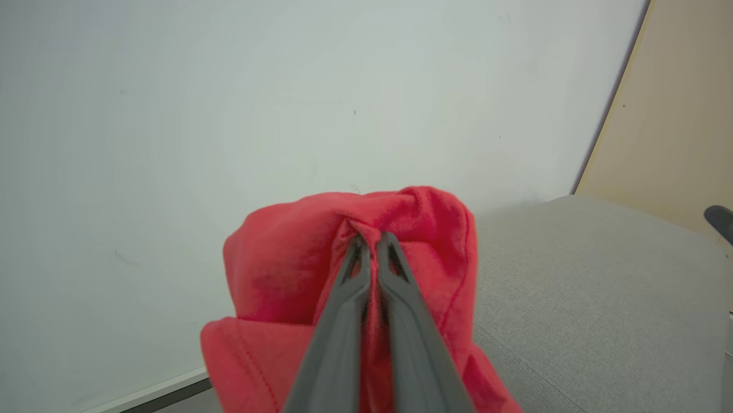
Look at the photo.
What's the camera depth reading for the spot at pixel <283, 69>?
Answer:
Roughly 452 mm
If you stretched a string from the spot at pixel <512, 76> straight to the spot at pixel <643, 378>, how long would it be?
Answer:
Roughly 769 mm
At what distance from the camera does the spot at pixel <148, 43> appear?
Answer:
Roughly 345 mm
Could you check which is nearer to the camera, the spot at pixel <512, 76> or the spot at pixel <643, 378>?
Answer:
The spot at pixel <643, 378>
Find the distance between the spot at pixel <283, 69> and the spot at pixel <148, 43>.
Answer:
Roughly 183 mm
